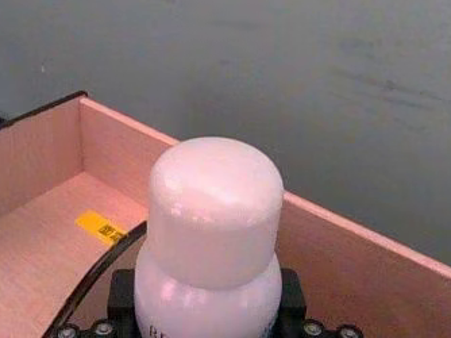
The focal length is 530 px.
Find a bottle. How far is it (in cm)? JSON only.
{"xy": [207, 276], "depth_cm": 12.6}
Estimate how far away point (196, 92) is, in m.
0.388
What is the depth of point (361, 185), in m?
0.329
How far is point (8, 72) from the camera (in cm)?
54.5
